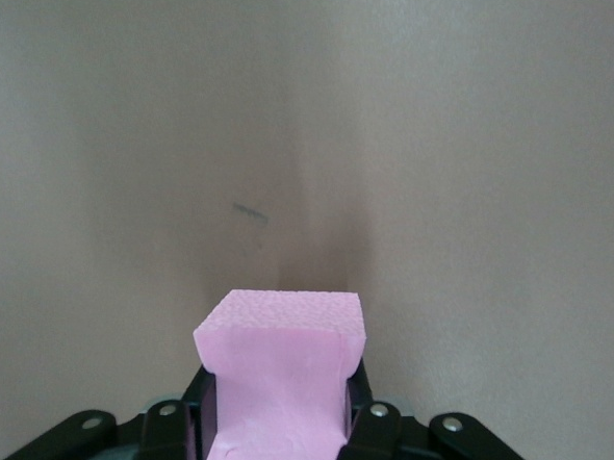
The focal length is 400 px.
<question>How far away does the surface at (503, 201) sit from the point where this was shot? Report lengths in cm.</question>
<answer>20 centimetres</answer>
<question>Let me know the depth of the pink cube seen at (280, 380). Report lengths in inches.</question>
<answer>5 inches</answer>
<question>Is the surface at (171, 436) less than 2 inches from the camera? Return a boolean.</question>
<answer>false</answer>
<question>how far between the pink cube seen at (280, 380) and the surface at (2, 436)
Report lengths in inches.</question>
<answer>8 inches</answer>
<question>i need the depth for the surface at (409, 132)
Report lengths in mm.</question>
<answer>199 millimetres</answer>
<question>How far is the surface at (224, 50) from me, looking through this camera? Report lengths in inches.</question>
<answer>8 inches</answer>
